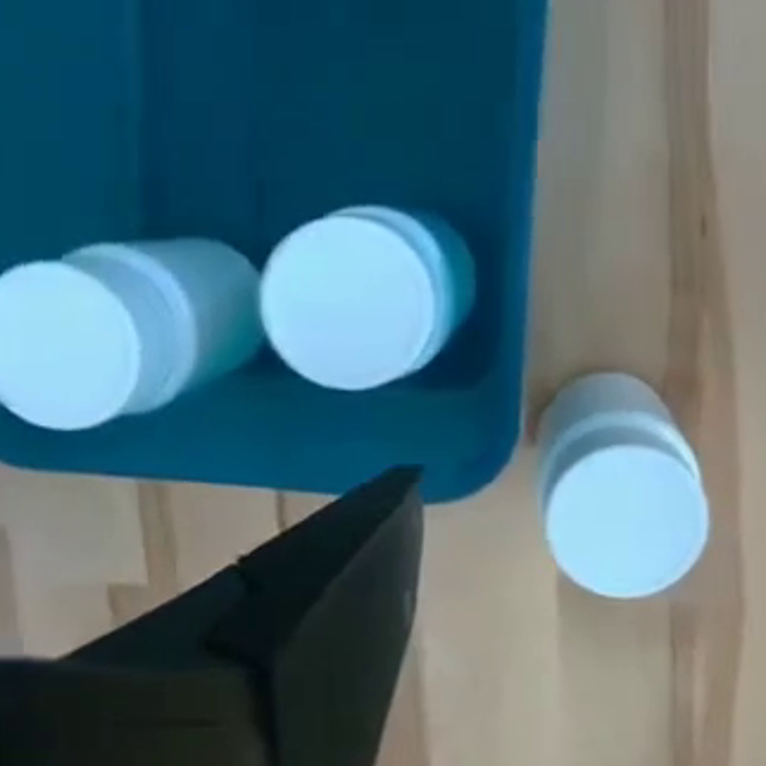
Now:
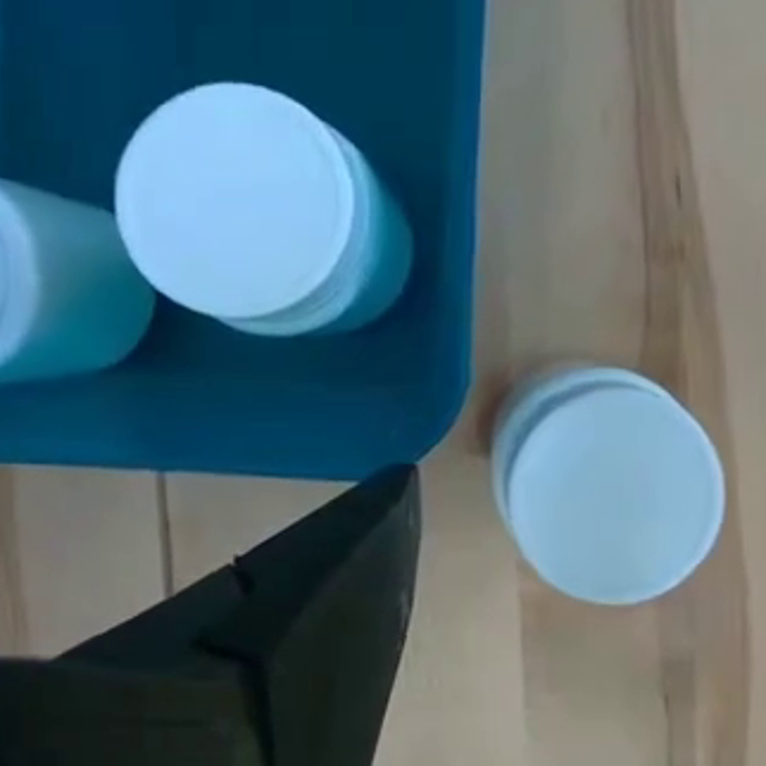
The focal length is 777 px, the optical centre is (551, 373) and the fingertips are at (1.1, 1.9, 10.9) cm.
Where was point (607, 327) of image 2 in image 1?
[640, 344]
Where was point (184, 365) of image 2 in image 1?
[296, 394]
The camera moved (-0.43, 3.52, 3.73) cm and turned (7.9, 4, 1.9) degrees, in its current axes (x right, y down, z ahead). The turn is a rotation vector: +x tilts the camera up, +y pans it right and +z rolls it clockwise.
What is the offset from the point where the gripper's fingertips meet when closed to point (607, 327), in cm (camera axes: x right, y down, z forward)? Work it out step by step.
In image 1: (640, 344)
Lens distortion: small
Without the rotation = (640, 344) rotated by (-7.9, -4, -1.9) degrees = (586, 449)
Parallax in y = 449 - 327 = 122 px
Pixels from centre = 449 - 373 = 76 px
Depth = (focal length * move down - pixels from centre * move ahead) / parallax = (777 * 3.52 - 76 * 3.73) / 122 = (2735.04 - 283.48) / 122 = 2451.56 / 122 = 20.1 cm
Right of the camera = (x - centre x) * depth / focal length = (607 - 551) * 20.1 / 777 = 1.4 cm
Down from the camera = (y - centre y) * depth / focal length = (327 - 373) * 20.1 / 777 = -1.2 cm
From the fingertips = (right, down, depth) - fingertips = (1.4, -1.2, 20.1) - (1.1, 1.9, 10.9) = (0.3, -3.1, 9.2) cm
Between the fingers? no
